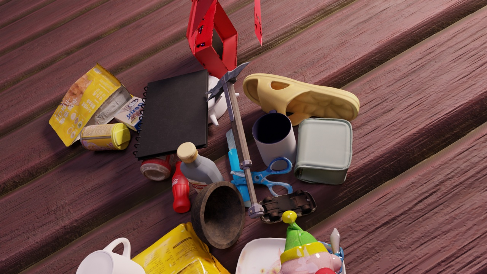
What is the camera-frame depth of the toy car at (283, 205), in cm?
66.2
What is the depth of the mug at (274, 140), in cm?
72.9
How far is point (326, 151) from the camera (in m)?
0.661
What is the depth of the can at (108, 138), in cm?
88.7
